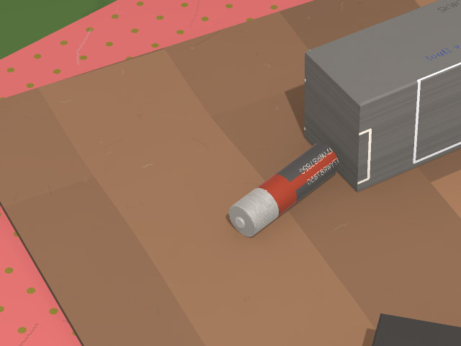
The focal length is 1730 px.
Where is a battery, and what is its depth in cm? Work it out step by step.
Position in the image: (283, 189)
Endpoints: (234, 226), (333, 152)
Span in the image = √((333 − 234)² + (226 − 152)²) = 124 px
Physical span ≈ 5.2 cm
Depth = focal length × physical span ÷ span in the image = 1730 × 5.2 ÷ 124 = 72.5 cm
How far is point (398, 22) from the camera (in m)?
0.70
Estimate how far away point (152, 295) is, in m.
0.65
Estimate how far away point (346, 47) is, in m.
0.69
